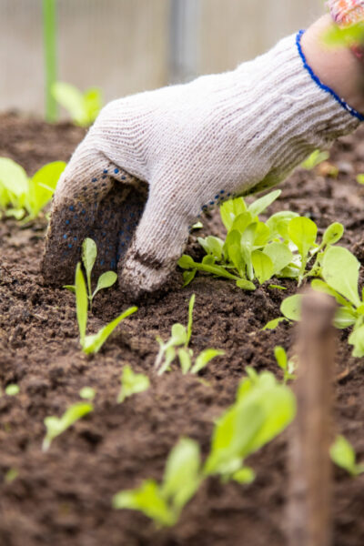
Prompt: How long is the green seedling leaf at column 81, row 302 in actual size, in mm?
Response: around 46mm

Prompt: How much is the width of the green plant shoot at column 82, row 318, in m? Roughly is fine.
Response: Just about 0.03m.

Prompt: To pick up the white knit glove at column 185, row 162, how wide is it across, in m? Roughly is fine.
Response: Around 0.08m across.

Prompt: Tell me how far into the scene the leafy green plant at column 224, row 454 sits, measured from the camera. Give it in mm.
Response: About 408mm.

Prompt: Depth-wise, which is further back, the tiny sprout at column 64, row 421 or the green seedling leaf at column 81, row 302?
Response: the green seedling leaf

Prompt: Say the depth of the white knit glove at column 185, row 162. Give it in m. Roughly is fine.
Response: Somewhere near 0.58m.

